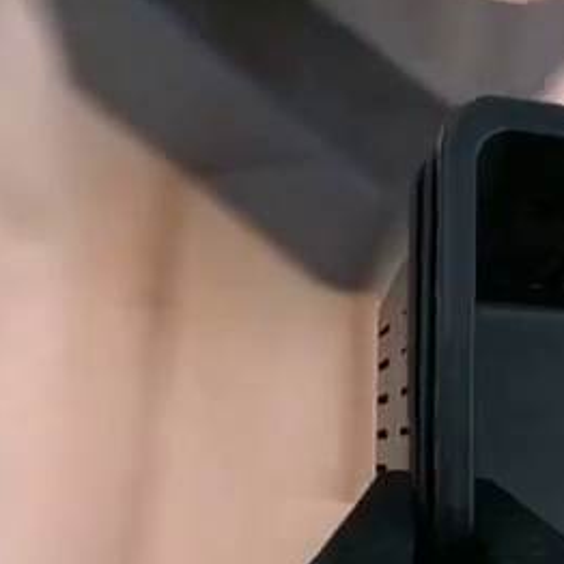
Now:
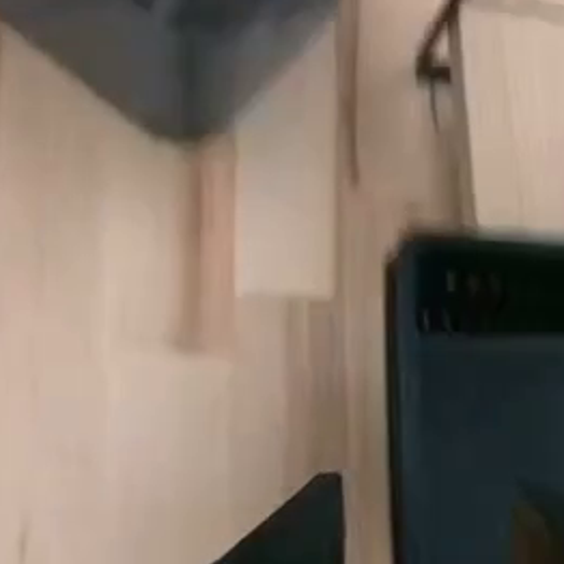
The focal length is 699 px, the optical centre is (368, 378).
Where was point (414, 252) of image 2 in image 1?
moved
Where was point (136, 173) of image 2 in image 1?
[306, 320]
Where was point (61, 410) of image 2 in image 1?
[230, 558]
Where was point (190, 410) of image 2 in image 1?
hidden
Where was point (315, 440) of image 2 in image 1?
out of view
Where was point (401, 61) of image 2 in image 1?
hidden
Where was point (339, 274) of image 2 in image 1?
hidden
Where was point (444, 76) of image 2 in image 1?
out of view
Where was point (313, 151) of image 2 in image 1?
hidden
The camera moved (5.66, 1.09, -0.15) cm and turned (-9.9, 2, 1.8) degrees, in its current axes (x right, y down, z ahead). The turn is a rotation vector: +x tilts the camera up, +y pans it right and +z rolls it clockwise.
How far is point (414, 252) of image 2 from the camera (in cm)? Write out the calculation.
Same point in image 1: it moved, so can't triangulate
Depth: about 22.4 cm
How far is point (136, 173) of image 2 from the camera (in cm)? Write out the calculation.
Same point in image 1: (306, 320)
Lens distortion: small
With the camera's turn undone = (306, 320) rotated by (9.9, -2, -1.8) degrees = (275, 197)
Parallax in x = 275 - 136 = 139 px
Pixels from centre = 275 - 368 = -93 px
Depth = (focal length * move right - pixels from centre * move ahead) / parallax = (699 * 5.66 - (-93) * (-0.15)) / 139 = (3956.34 - 13.95) / 139 = 3942.39 / 139 = 28.4 cm
